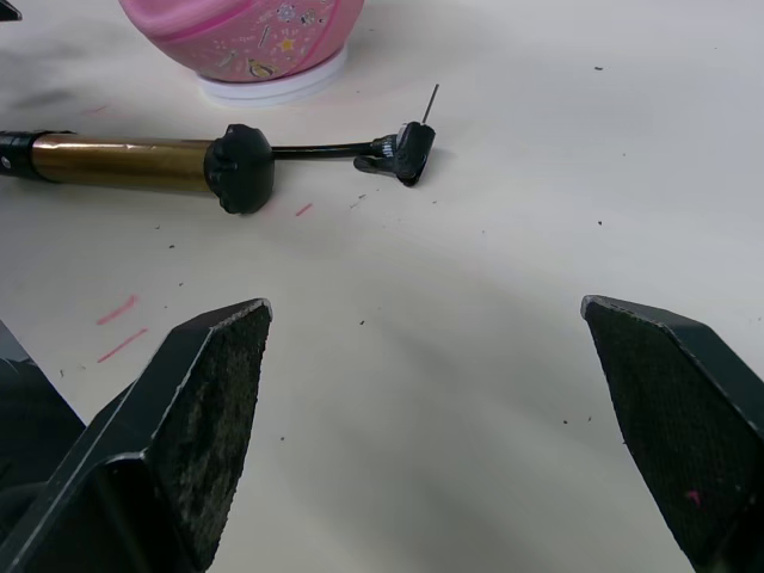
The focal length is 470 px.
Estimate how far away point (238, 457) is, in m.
0.079
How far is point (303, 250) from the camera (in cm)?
22.2
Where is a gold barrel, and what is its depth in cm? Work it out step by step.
Location: (67, 158)
Endpoints: (119, 186), (122, 139)
Size in the image = sqrt((122 - 119)^2 + (186 - 139)^2) = 47 px
True size ≈ 2.6 cm
Distance from the camera = focal length * true size / size in the image = 470 * 2.6 / 47 = 26.0 cm
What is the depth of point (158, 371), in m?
0.065
